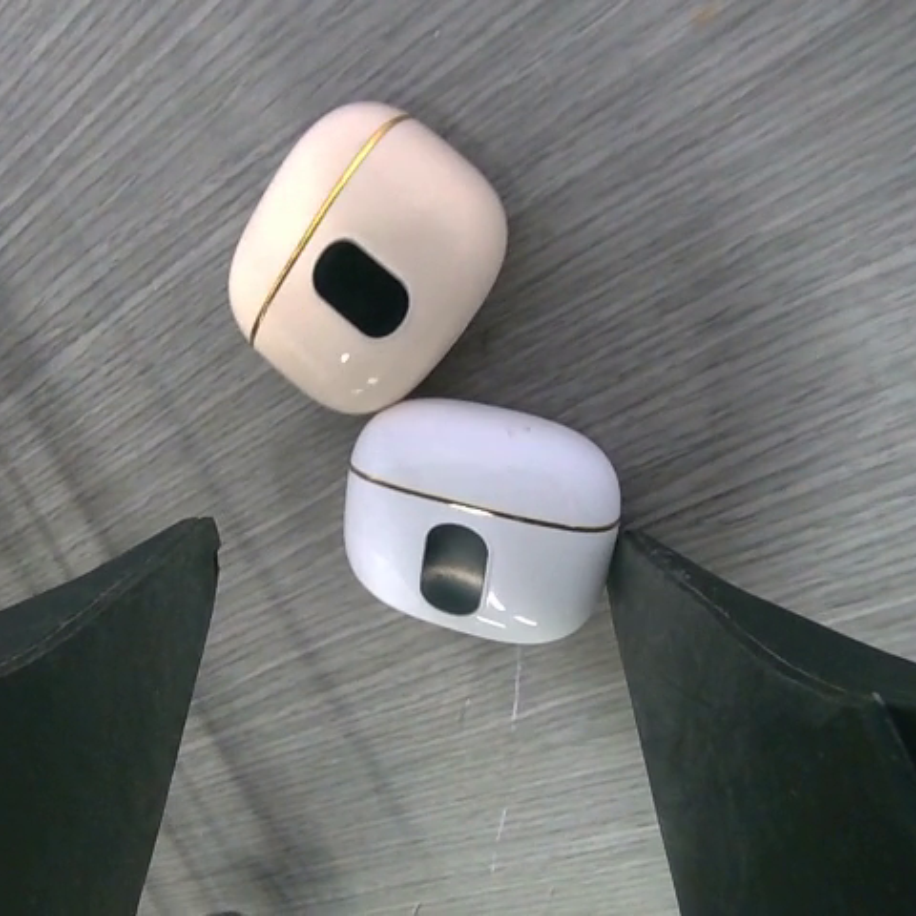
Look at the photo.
For the charging case at (x=371, y=247), is its width over 3 centimetres?
(A) Yes
(B) No
Answer: (A)
what depth is the charging case at (x=371, y=247) at
(A) 9 centimetres
(B) 19 centimetres
(C) 6 centimetres
(D) 13 centimetres
Answer: (D)
